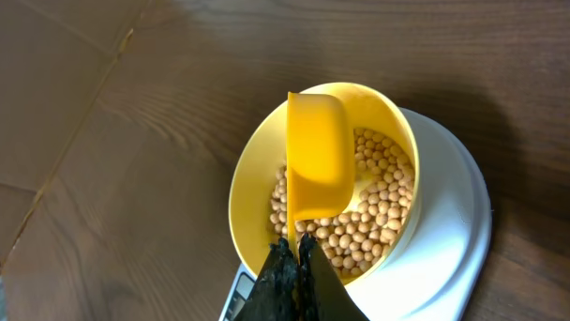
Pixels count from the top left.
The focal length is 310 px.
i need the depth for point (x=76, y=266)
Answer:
Around 19.0 in.
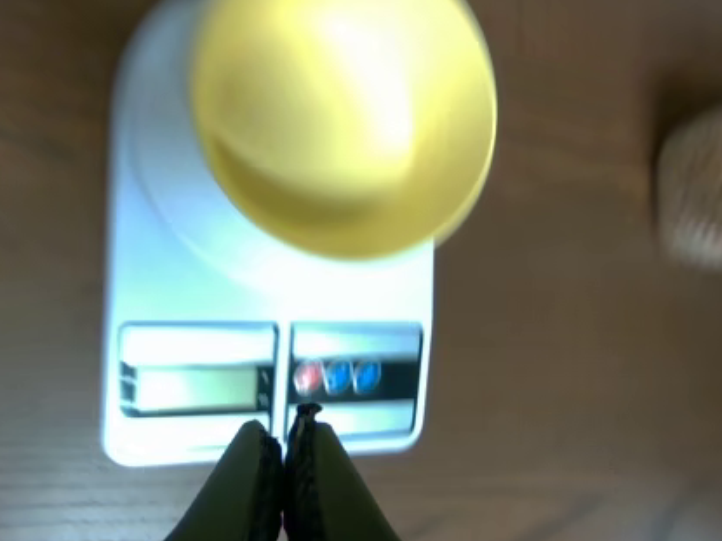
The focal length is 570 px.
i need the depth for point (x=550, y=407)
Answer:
Around 13.5 in.
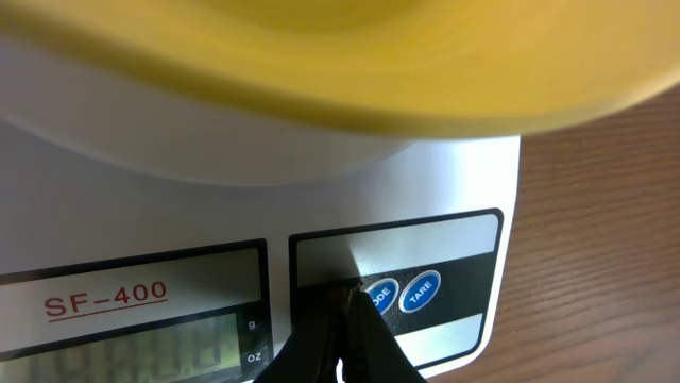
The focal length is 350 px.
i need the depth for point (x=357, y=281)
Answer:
Around 3.7 in.
